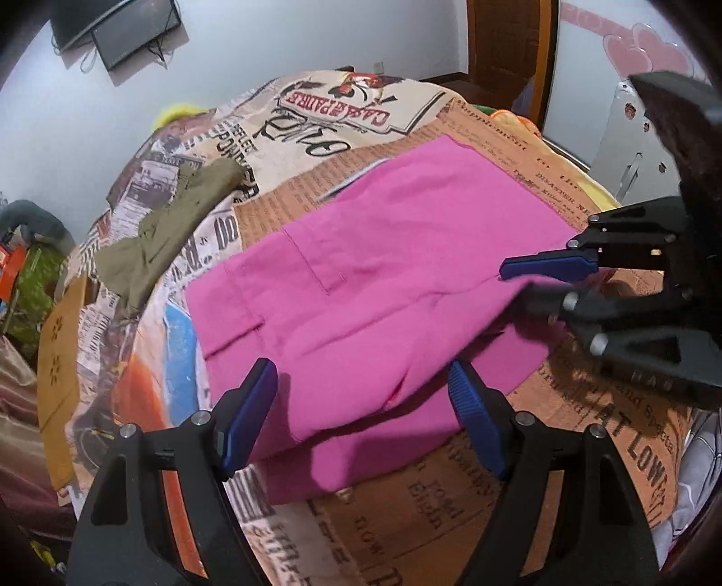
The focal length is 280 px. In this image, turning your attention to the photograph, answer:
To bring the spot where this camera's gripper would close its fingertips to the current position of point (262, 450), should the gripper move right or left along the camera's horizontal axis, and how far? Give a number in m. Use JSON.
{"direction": "left", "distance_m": 0.048}

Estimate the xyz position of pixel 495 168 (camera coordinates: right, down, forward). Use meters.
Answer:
(0.152, -0.140, 0.271)

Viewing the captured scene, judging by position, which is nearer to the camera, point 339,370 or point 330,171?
point 339,370

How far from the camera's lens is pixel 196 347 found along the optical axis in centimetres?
19.9

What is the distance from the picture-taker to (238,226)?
1.038ft

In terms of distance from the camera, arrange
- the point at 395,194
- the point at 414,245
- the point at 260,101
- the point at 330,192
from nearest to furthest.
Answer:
the point at 414,245
the point at 395,194
the point at 330,192
the point at 260,101

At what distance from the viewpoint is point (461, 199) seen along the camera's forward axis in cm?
23.8

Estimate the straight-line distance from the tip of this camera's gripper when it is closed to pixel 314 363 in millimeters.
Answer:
26

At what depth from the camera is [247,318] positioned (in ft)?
0.569

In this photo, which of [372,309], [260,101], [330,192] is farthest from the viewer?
[260,101]

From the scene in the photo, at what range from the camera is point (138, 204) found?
0.451m

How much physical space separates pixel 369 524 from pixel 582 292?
146 millimetres

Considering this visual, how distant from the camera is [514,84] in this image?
1.386m

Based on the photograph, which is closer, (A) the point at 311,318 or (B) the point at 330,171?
(A) the point at 311,318

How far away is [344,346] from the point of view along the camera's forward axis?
0.143m

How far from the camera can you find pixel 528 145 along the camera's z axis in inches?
12.66

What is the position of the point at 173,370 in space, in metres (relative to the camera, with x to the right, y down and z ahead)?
(-0.163, 0.069, 0.192)

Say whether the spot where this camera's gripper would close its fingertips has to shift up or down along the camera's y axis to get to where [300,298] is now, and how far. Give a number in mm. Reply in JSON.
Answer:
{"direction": "up", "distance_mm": 29}

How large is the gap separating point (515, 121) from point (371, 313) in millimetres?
432

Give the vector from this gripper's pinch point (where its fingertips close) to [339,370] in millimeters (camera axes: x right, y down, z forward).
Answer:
(-11, 4, -1)

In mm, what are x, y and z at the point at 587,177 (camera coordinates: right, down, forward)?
(351, -176, 299)

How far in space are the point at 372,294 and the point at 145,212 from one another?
560 millimetres

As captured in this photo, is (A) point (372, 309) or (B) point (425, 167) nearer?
(A) point (372, 309)

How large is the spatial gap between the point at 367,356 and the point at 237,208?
0.988 feet

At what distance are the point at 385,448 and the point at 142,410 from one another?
26.9 cm

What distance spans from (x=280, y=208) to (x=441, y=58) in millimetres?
2244

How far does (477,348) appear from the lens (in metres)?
0.141
